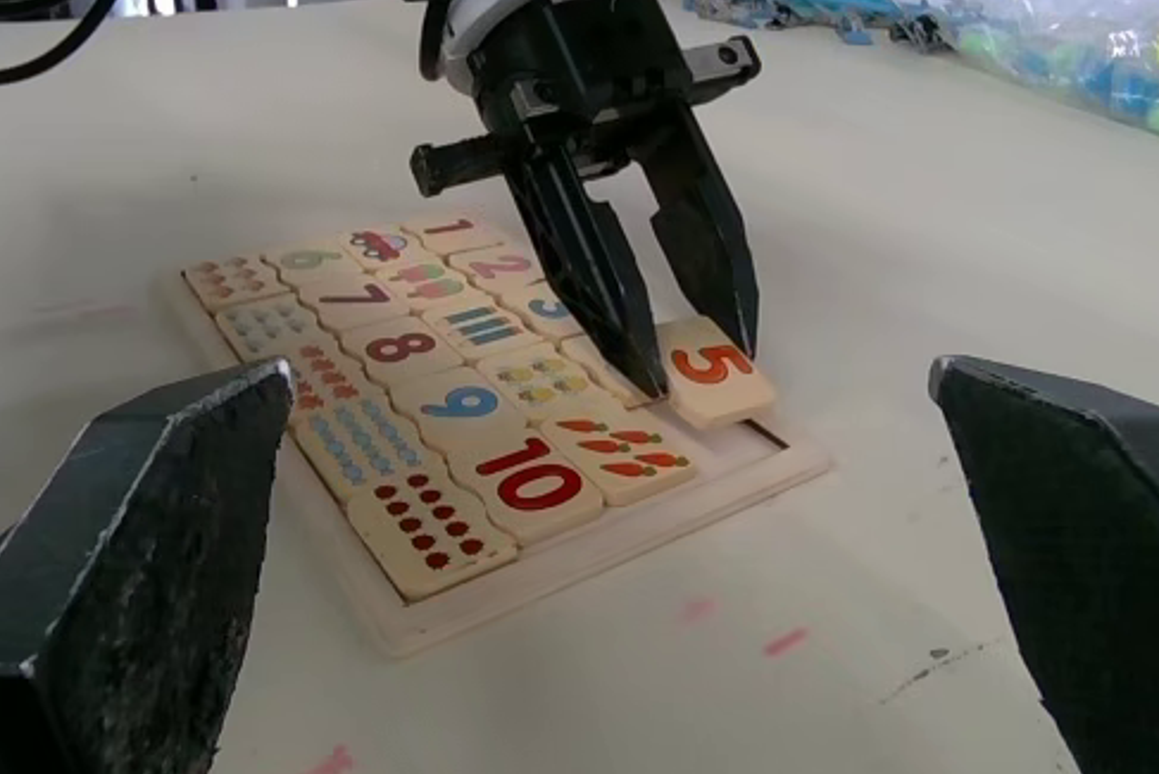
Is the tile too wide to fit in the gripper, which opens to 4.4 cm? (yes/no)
No.
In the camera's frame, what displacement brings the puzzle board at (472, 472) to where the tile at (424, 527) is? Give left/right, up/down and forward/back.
Left by 1.0 cm, down by 1.0 cm and back by 1.7 cm.
